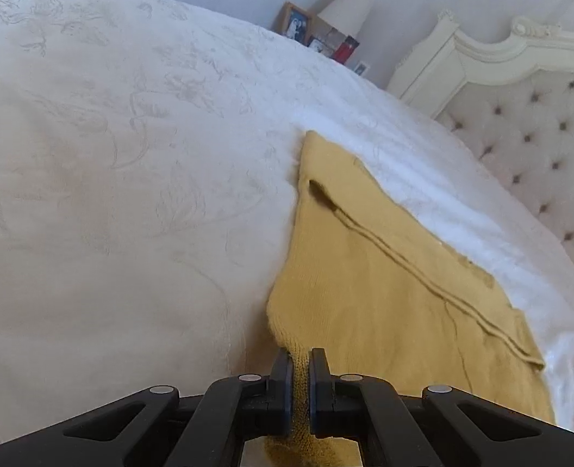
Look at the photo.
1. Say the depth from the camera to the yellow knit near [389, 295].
~34 cm.
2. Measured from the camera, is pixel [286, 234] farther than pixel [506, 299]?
No.
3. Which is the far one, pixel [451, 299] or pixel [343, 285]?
Pixel [451, 299].
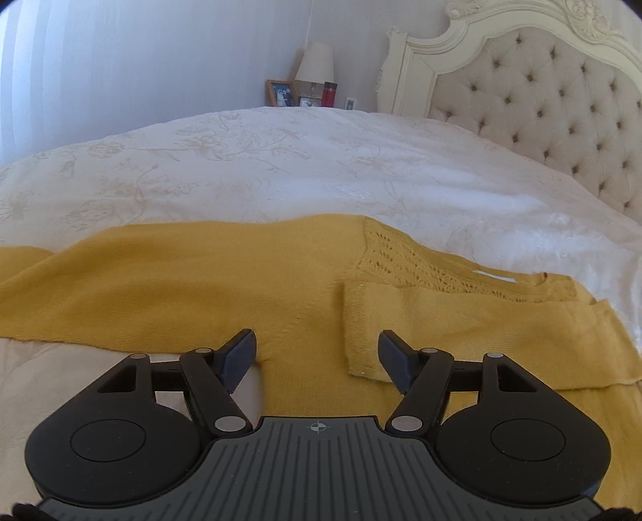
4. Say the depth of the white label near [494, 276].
~26 cm.
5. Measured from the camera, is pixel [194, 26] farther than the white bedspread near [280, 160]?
Yes.
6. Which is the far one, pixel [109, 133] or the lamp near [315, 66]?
The lamp near [315, 66].
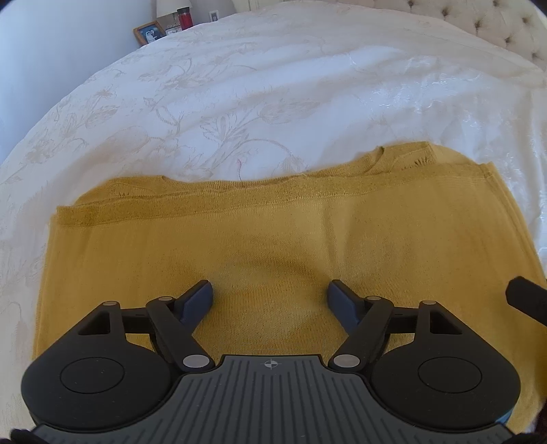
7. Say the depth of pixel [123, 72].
~36 cm.
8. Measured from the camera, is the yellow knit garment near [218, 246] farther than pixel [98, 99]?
No.
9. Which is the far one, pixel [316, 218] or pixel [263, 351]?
Pixel [316, 218].
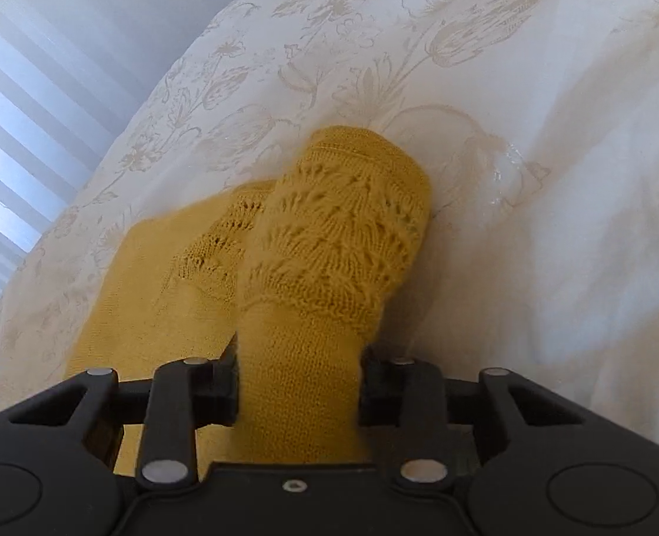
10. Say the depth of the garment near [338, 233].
~11 cm.
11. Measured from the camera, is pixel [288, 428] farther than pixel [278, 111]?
No.
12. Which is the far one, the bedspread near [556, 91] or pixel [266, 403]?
The bedspread near [556, 91].
